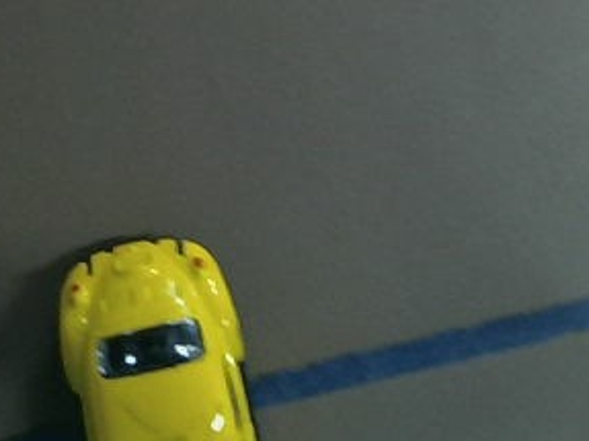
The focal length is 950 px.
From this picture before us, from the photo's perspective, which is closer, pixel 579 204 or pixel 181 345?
pixel 181 345

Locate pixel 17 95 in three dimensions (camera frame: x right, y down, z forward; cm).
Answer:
(-7.5, -3.4, 25.0)

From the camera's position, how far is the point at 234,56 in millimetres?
258

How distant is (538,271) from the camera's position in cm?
28.4

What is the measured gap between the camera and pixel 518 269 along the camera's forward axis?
283 mm

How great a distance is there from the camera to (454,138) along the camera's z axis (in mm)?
272

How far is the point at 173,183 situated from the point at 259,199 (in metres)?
0.025

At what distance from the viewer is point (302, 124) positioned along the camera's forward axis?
0.868 ft

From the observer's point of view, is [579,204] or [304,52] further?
[579,204]

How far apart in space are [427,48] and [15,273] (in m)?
0.131

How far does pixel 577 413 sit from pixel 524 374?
0.82 inches

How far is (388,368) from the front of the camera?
0.282 meters

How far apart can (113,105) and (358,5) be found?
0.239ft

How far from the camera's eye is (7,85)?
24.9 centimetres

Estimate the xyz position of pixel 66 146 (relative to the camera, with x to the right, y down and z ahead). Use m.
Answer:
(-0.062, -0.020, 0.255)

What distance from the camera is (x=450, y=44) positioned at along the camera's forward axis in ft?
0.876

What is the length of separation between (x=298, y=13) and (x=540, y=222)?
9.2 cm

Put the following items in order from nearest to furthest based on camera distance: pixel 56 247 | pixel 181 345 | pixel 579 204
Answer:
pixel 181 345
pixel 56 247
pixel 579 204

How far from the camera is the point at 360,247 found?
0.899 ft

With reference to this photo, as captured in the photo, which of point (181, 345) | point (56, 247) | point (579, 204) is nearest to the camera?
point (181, 345)

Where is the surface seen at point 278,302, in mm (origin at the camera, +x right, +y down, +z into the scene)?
(-5, 23, 273)

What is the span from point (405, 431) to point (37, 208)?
12.4cm
